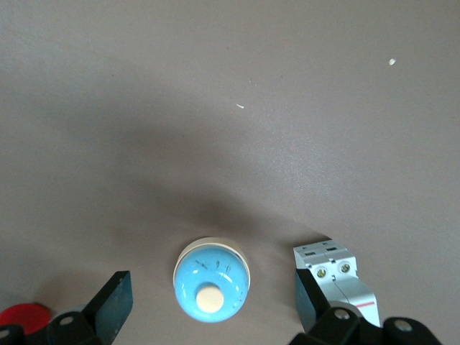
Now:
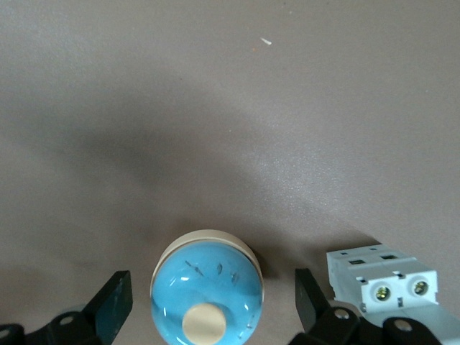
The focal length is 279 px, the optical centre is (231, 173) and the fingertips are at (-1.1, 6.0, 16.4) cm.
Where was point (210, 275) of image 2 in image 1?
[211, 268]
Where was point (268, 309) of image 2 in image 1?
[253, 288]
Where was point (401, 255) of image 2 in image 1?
[339, 247]
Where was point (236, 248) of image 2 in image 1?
[228, 249]
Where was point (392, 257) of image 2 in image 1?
[333, 249]
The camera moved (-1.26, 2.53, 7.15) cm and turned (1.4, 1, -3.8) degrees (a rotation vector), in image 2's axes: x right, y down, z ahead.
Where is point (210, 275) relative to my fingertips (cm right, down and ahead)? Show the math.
Match in image 1: (211, 268)
Lens distortion: small, but the shift is too small to rely on once the turn is undone
Depth ≈ 13.1 cm
Right of the camera = (x - centre x) × depth / focal length = (210 - 231) × 13.1 / 279 = -1.0 cm
Down from the camera = (y - centre y) × depth / focal length = (275 - 173) × 13.1 / 279 = 4.8 cm
Offset = (right, down, depth) - fingertips = (-1.0, 4.8, 13.1) - (-1.1, 6.0, 16.4) = (0.1, -1.2, -3.3) cm
Between the fingers? maybe
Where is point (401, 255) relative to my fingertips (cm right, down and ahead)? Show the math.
Match in image 1: (339, 247)
Lens distortion: small
Without the rotation = (339, 247) rotated by (-1.4, -1, 3.8) degrees = (329, 261)
Parallax in x = 329 - 401 = -72 px
Pixels from centre = 329 - 231 = 98 px
Depth = (focal length × move right - pixels from centre × move ahead) / parallax = (279 × (-1.26) - 98 × 7.15) / (-72) = (-351.54 - 700.7) / (-72) = -1052.24 / (-72) = 14.6 cm
Right of the camera = (x - centre x) × depth / focal length = (401 - 231) × 14.6 / 279 = 8.9 cm
Down from the camera = (y - centre y) × depth / focal length = (255 - 173) × 14.6 / 279 = 4.3 cm
Offset = (right, down, depth) - fingertips = (8.9, 4.3, 14.6) - (-1.1, 6.0, 16.4) = (10.0, -1.7, -1.8) cm
Between the fingers? no
